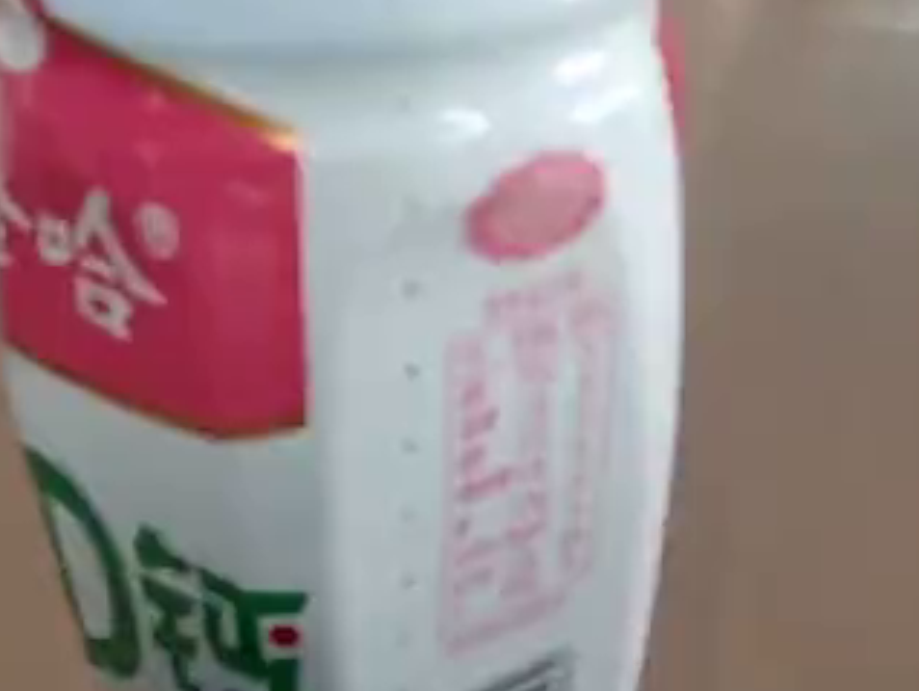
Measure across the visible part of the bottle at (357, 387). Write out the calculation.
True size ~ 5.0 cm
Edges: (10, 387), (674, 387)
Size in the image = 674 - 10 = 664 px
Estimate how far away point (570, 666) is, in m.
0.10
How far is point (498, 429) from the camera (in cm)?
7.9
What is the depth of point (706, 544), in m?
0.25
